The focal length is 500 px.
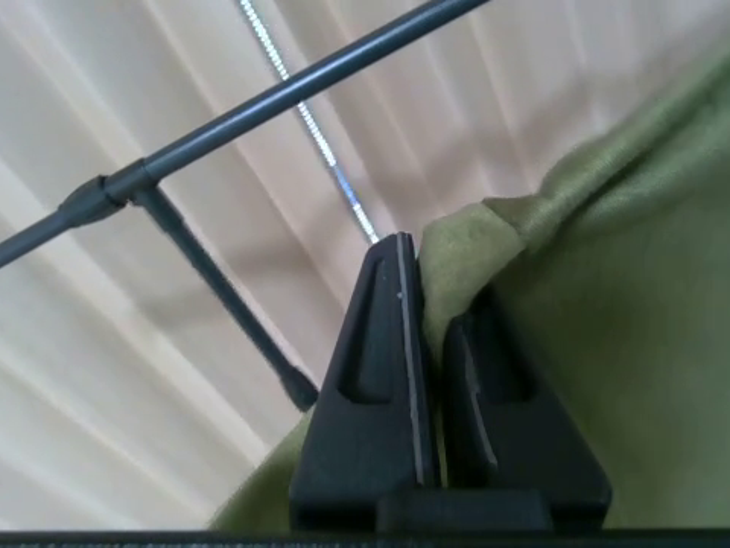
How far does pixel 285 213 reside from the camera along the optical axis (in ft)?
2.110

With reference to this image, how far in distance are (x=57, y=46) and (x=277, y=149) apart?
0.245 meters

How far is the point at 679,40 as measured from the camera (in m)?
0.591

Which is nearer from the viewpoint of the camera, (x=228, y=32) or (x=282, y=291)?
(x=228, y=32)

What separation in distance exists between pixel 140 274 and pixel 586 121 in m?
0.629

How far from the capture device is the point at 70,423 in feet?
2.634

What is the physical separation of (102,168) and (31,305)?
25.0 centimetres

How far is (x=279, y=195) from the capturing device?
62.8cm

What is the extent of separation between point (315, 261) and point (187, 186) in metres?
0.191

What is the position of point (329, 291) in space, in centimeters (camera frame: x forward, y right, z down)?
(72.3, -5.2, 2.5)

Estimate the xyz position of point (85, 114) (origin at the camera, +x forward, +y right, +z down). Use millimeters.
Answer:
(552, -310, -177)

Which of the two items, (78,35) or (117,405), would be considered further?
(117,405)

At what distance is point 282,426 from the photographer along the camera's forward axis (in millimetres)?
873

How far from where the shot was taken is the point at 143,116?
0.562 m

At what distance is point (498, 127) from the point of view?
0.619 m

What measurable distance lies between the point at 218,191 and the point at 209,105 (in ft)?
0.347

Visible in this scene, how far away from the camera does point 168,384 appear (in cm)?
78.4

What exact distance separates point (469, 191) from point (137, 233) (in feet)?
1.431

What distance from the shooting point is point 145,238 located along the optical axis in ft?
2.092

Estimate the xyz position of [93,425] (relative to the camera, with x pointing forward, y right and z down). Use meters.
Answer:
(0.810, -0.443, 0.247)
